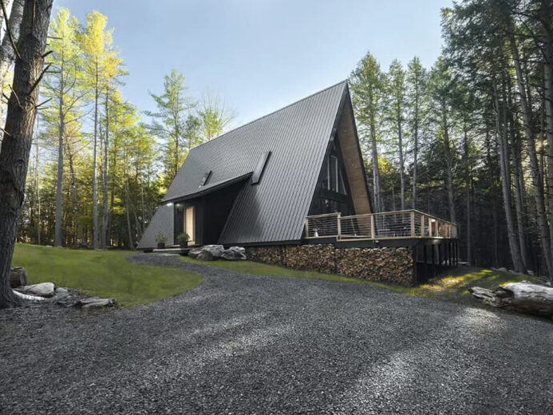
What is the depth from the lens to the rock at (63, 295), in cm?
481.6
